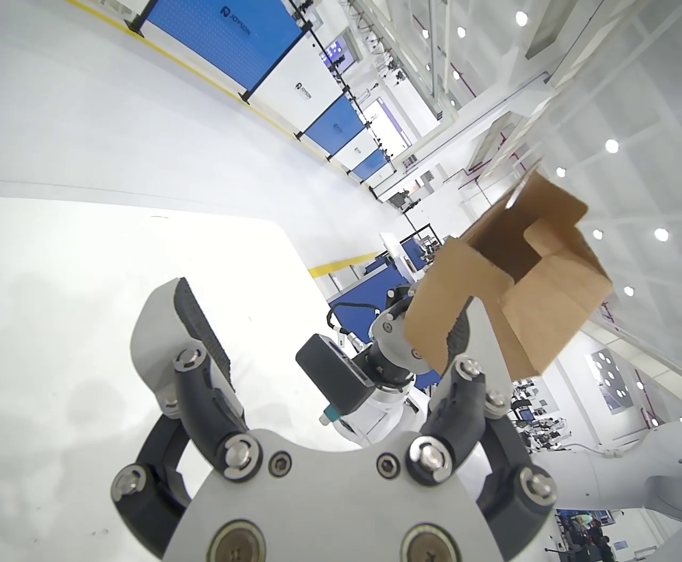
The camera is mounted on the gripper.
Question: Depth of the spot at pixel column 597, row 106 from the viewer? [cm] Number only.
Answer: 381.7

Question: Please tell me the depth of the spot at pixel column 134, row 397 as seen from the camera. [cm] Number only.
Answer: 26.6

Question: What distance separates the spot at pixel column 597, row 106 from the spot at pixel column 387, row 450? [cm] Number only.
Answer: 664.2

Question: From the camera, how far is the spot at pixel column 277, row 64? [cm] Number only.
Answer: 284.5

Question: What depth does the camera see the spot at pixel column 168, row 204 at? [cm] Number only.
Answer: 136.8

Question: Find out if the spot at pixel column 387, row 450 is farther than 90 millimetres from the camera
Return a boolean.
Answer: false

